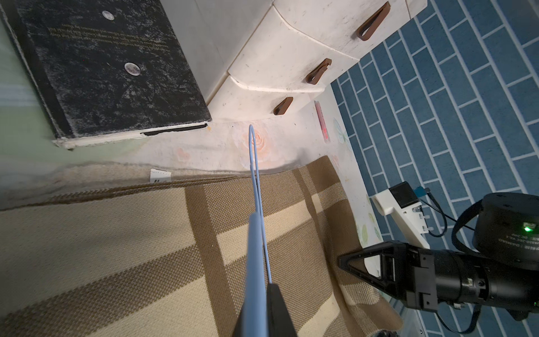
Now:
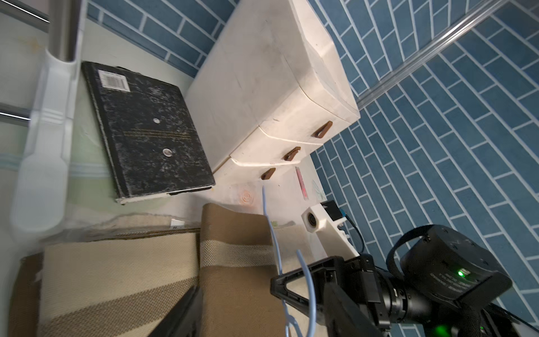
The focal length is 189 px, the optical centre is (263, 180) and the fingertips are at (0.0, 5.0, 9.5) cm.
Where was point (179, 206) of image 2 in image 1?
[161, 152]
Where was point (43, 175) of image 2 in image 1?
out of view
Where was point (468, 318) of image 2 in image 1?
out of view
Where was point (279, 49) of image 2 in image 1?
out of view
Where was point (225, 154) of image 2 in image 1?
[221, 71]
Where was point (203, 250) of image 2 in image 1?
[200, 211]
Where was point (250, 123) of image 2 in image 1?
[258, 4]
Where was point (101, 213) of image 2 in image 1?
[33, 163]
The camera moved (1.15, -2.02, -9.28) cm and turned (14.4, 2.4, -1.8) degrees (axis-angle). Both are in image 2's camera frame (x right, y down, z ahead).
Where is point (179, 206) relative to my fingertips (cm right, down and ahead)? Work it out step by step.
Match in image 1: (161, 152)
Lens distortion: small
Without the rotation = (161, 152) rotated by (-14.4, -2.4, 1.8) degrees = (152, 196)
Parallax in x = 152 - 179 = -27 px
Pixels from centre = 152 - 263 = -111 px
Depth = (focal length * move right - pixels from centre * move ahead) / parallax = (189 * 1.15 - (-111) * (-9.28)) / (-27) = (217.35 - 1030.08) / (-27) = -812.73 / (-27) = 30.1 cm
Right of the camera ≈ -13.4 cm
Down from the camera ≈ 3.9 cm
From the fingertips = (right, down, depth) - fingertips = (-13.4, 3.9, 30.1) - (0.0, 5.0, 9.5) = (-13.4, -1.1, 20.6) cm
Between the fingers? no
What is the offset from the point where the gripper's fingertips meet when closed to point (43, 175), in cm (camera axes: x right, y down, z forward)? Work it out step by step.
Match in image 1: out of view, so can't triangulate
Depth by eye ≈ 18.7 cm
Right of the camera = (x - centre x) * depth / focal length = (43 - 263) * 18.7 / 189 = -21.8 cm
Down from the camera = (y - centre y) * depth / focal length = (175 - 180) * 18.7 / 189 = -0.5 cm
From the fingertips = (right, down, depth) - fingertips = (-21.8, -0.5, 18.7) - (0.0, 5.0, 9.5) = (-21.8, -5.5, 9.2) cm
Between the fingers? no
